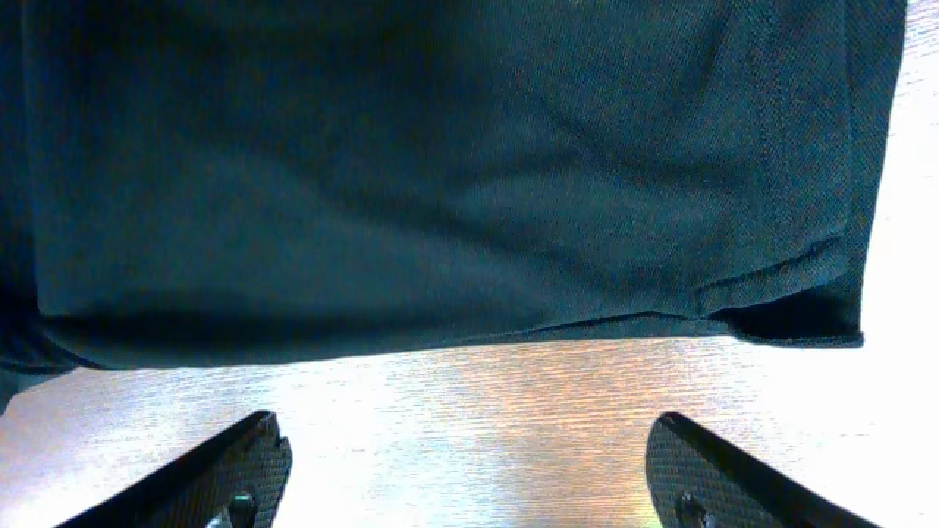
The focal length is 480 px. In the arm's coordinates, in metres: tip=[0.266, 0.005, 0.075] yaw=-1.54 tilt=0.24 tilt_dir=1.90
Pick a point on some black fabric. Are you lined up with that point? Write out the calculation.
Black fabric: pixel (357, 178)
Going straight down, the gripper lands at: (521, 251)
Offset right in the image ≈ -0.059 m
Offset up in the image ≈ 0.021 m
Image right, in the arm's axes = (cos(yaw), sin(yaw)) = (cos(-1.54), sin(-1.54)) = (0.031, -1.000)
Image up, in the arm's axes = (-sin(yaw), cos(yaw)) = (1.000, 0.031)
Move = offset right * image right + offset up * image up = -0.059 * (0.031, -1.000) + 0.021 * (1.000, 0.031) = (0.019, 0.060) m
Goal = tip + move = (0.266, 0.005) + (0.019, 0.060) = (0.285, 0.065) m
Length of the move = sqrt(0.019^2 + 0.060^2) = 0.063 m
Lined up (within 0.02 m)? 0.063 >= 0.02, so no
